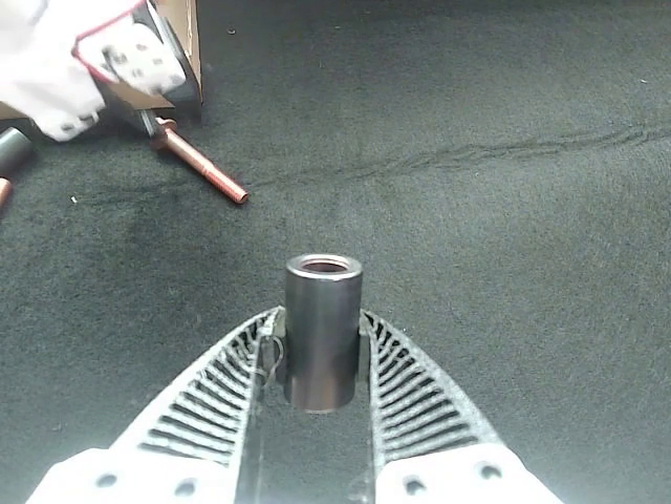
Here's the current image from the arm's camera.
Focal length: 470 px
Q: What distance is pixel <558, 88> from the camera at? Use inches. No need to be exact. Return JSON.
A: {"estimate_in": 14}
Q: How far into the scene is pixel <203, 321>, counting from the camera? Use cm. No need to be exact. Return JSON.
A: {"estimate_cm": 26}
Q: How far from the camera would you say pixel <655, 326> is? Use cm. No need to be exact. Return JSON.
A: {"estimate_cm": 27}
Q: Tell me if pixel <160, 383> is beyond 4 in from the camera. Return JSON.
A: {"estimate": true}
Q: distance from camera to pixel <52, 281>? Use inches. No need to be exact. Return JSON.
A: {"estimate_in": 10}
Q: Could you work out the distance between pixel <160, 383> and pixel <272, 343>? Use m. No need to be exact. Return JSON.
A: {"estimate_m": 0.15}
